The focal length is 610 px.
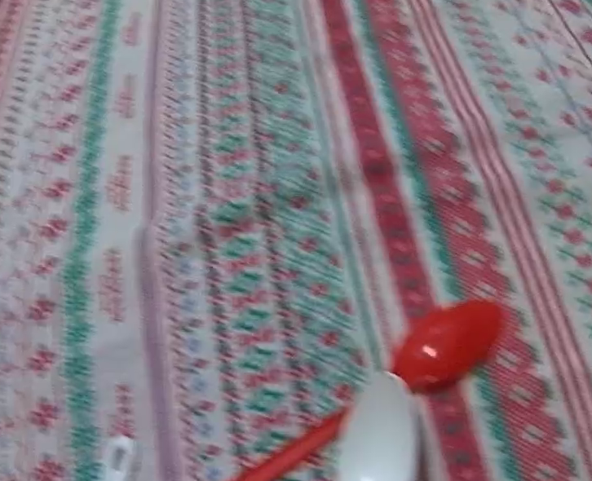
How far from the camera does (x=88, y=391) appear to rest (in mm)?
264

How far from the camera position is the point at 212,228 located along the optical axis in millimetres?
274

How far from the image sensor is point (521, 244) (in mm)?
226

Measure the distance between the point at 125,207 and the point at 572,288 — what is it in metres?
0.223

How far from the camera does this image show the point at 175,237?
0.279m

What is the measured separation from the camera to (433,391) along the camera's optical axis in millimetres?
210

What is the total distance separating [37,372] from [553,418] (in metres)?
0.238

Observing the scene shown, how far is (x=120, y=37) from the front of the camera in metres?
0.401

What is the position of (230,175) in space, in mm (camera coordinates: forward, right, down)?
(296, -32, -32)

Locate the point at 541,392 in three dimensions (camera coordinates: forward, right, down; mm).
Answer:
(196, 86, 52)

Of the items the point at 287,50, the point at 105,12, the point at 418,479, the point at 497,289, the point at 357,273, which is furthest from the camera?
the point at 105,12

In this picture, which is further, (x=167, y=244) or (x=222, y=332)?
(x=167, y=244)

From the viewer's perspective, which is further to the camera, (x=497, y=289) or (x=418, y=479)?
(x=497, y=289)

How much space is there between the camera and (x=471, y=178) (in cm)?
24.6

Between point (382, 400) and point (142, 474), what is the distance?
0.108m

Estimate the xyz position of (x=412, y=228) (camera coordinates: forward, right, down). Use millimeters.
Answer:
(245, 47, -5)

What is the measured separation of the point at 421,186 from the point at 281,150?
0.076 metres

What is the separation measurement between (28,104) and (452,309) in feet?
1.118

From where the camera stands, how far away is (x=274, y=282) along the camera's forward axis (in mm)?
255

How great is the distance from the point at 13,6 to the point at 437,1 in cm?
40.9

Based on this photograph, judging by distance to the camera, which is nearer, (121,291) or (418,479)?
(418,479)

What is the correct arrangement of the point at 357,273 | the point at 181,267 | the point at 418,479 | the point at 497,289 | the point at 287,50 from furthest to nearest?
the point at 287,50
the point at 181,267
the point at 357,273
the point at 497,289
the point at 418,479

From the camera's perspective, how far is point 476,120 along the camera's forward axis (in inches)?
10.19
